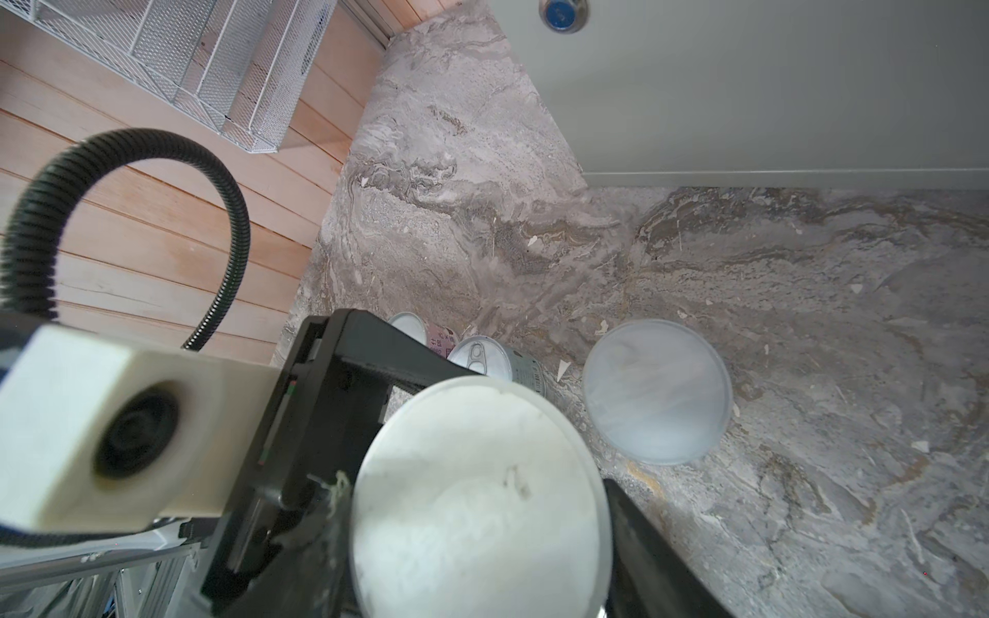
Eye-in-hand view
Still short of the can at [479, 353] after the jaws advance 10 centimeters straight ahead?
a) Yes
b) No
a
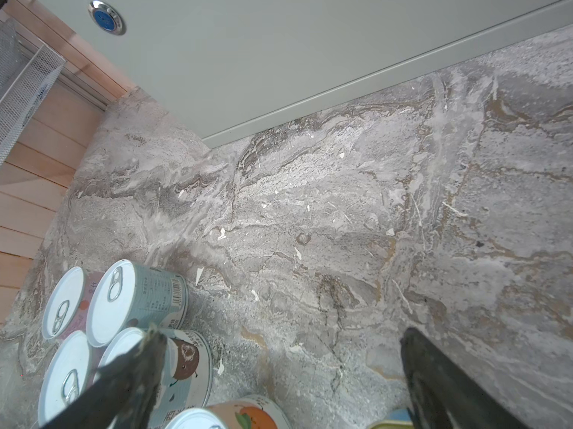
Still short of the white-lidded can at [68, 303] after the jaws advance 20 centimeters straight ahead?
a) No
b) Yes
a
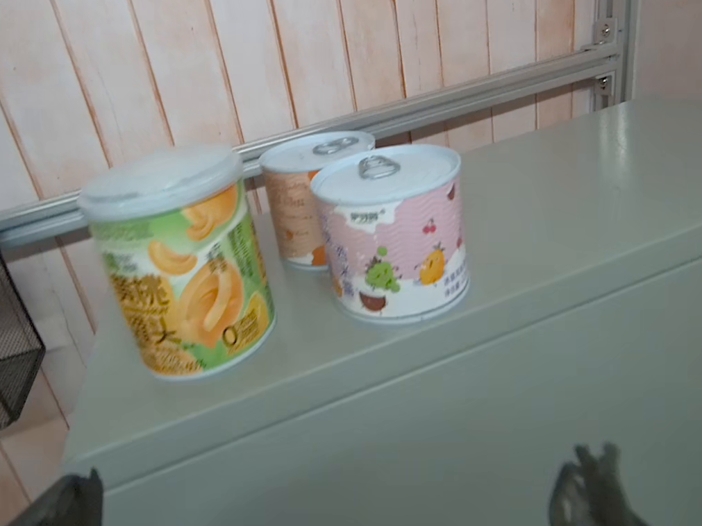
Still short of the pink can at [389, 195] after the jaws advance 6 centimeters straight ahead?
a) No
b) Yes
b
